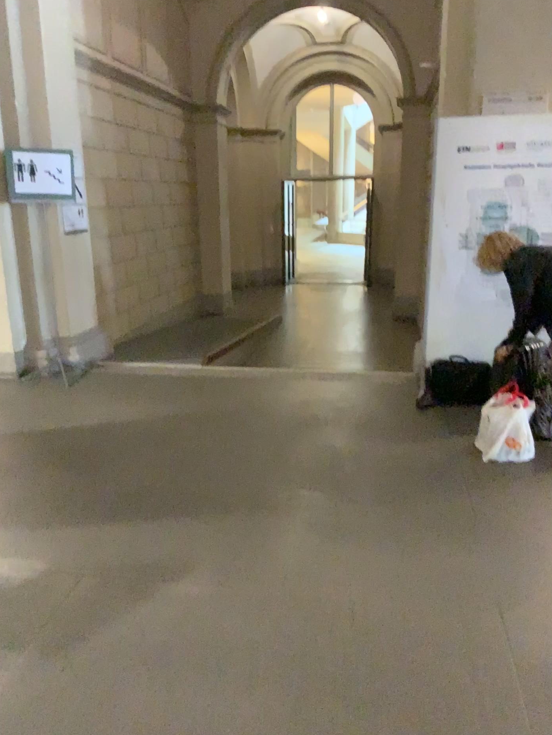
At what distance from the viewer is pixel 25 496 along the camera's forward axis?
10.5 ft

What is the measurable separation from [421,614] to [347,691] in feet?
1.53

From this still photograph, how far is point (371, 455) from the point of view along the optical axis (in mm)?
3692

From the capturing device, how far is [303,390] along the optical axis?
485 cm

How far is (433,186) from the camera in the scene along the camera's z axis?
4.28 meters

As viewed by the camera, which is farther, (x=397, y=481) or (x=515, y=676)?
(x=397, y=481)

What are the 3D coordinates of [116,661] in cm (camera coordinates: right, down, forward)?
(-52, 96, 207)

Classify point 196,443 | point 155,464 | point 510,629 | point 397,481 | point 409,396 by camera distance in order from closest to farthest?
point 510,629 < point 397,481 < point 155,464 < point 196,443 < point 409,396

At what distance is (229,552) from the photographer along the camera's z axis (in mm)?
2690

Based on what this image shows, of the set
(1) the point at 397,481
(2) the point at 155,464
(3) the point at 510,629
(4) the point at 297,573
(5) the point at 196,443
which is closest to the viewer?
(3) the point at 510,629

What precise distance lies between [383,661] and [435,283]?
297 cm

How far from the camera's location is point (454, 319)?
14.8 feet

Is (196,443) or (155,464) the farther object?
(196,443)

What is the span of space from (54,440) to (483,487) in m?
2.54

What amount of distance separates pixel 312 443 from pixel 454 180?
79.8 inches

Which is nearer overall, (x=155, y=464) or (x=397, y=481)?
(x=397, y=481)

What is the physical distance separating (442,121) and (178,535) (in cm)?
319

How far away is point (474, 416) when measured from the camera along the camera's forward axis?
168 inches

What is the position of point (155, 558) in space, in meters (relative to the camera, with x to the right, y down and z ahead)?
(-0.50, 0.80, 2.64)

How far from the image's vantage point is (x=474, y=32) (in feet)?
13.8

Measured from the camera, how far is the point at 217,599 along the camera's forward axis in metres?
2.38

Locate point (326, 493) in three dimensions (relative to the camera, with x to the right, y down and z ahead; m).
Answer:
(0.26, 0.64, 3.22)

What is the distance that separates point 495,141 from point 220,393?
2.59 metres
